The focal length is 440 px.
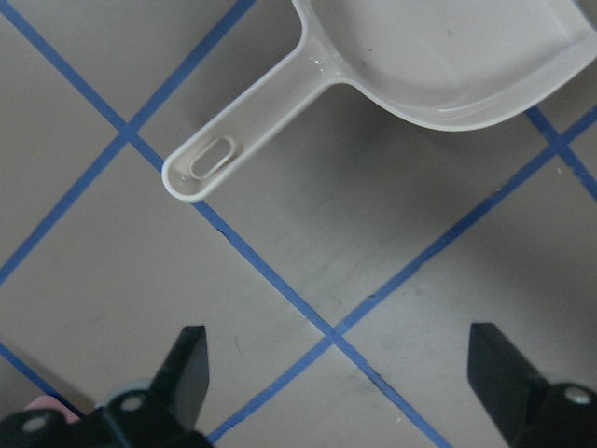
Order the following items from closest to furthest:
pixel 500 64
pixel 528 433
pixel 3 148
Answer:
pixel 528 433, pixel 500 64, pixel 3 148

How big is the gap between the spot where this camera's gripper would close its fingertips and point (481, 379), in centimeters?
5.1

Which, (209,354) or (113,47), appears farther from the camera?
(209,354)

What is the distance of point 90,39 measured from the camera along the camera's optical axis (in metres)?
0.331

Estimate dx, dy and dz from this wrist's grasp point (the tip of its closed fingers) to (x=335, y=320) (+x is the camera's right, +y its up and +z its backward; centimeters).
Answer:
(1.4, -4.6, -22.0)

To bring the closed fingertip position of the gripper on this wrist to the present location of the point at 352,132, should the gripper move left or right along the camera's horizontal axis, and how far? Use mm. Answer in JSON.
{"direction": "right", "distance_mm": 25}

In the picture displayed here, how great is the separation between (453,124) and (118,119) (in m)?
0.259

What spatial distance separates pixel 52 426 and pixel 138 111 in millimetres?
295

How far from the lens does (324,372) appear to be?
391mm

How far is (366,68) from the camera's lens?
326mm

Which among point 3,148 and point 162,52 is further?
point 3,148

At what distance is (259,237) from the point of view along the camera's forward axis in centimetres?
36.3

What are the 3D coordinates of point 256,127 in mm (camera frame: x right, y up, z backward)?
(-31, 60, -273)

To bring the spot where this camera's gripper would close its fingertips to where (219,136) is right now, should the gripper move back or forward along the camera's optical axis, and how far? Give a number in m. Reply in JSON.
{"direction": "forward", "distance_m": 0.105}

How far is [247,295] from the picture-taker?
1.235 feet

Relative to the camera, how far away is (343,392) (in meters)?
0.395

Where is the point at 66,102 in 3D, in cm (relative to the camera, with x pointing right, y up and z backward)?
(-18.8, 9.5, -34.3)

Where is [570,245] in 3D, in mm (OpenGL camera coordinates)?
(215, -18, -354)

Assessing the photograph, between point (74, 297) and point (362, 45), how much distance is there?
1.052 feet

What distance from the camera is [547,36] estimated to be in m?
0.316

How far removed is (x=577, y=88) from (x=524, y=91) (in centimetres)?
4.1

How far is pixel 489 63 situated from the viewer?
0.322 metres

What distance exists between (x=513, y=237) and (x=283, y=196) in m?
0.190

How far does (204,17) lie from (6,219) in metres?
0.237

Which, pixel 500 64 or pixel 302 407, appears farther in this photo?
pixel 302 407

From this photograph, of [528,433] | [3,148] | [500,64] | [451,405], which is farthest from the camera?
[451,405]

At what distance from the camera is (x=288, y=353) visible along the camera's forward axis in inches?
15.28
